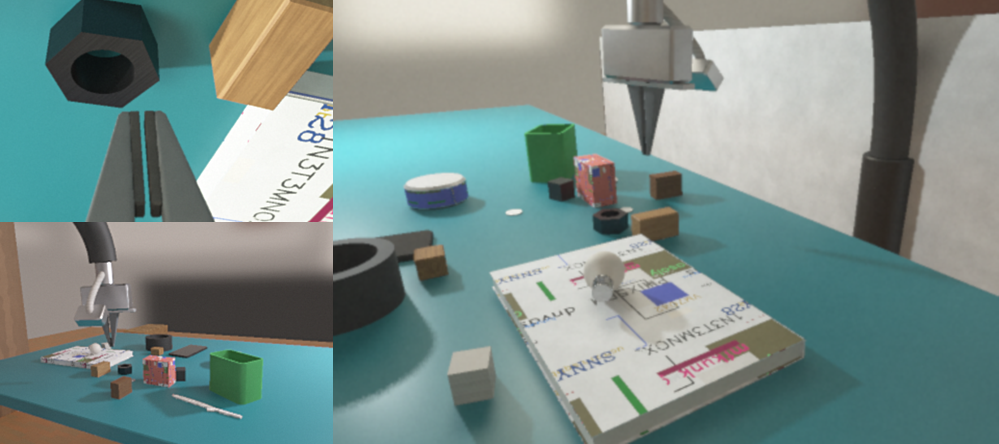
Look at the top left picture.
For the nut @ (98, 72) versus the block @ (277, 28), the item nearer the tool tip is the block.
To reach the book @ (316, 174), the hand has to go right.
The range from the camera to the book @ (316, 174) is 26.1 centimeters.
